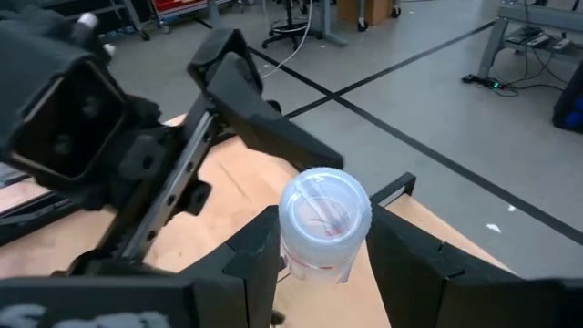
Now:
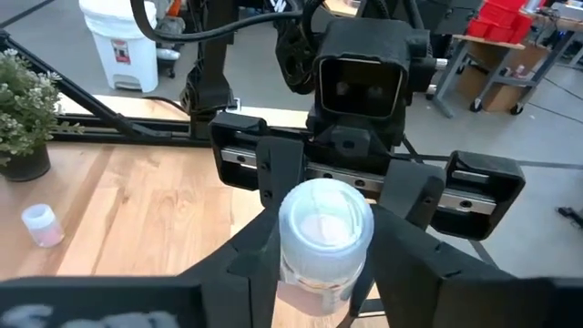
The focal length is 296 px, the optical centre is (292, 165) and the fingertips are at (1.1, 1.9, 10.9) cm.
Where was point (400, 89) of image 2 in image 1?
[106, 78]
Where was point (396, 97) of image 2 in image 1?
[113, 88]
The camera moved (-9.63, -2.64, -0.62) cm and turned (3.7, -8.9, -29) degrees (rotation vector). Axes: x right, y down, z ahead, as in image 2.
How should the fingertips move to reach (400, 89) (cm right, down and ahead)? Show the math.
Match in image 1: (106, 78)
Lens distortion: small
Without the rotation = (106, 78) rotated by (-3.7, 8.9, 29) degrees = (220, 42)
Disparity in x = 220 - 400 = -180 px
Pixels from centre = 220 - 292 = -72 px
Depth = (focal length * move right - pixels from centre * move ahead) / disparity = (296 * (-9.63) - (-72) * (-0.62)) / (-180) = (-2850.48 - 44.64) / (-180) = -2895.12 / (-180) = 16.1 cm
Right of the camera = (x - centre x) * depth / focal length = (400 - 292) * 16.1 / 296 = 5.9 cm
Down from the camera = (y - centre y) * depth / focal length = (89 - 165) * 16.1 / 296 = -4.1 cm
Offset = (right, down, depth) - fingertips = (5.9, -4.1, 16.1) - (1.1, 1.9, 10.9) = (4.8, -6.0, 5.2) cm
Between the fingers? no
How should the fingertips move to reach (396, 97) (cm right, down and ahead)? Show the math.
Match in image 1: (113, 88)
Lens distortion: small
Without the rotation = (113, 88) rotated by (-3.7, 8.9, 29) degrees = (221, 52)
Disparity in x = 221 - 396 = -175 px
Pixels from centre = 221 - 292 = -71 px
Depth = (focal length * move right - pixels from centre * move ahead) / disparity = (296 * (-9.63) - (-71) * (-0.62)) / (-175) = (-2850.48 - 44.02) / (-175) = -2894.5 / (-175) = 16.5 cm
Right of the camera = (x - centre x) * depth / focal length = (396 - 292) * 16.5 / 296 = 5.8 cm
Down from the camera = (y - centre y) * depth / focal length = (97 - 165) * 16.5 / 296 = -3.8 cm
Offset = (right, down, depth) - fingertips = (5.8, -3.8, 16.5) - (1.1, 1.9, 10.9) = (4.7, -5.7, 5.6) cm
Between the fingers? no
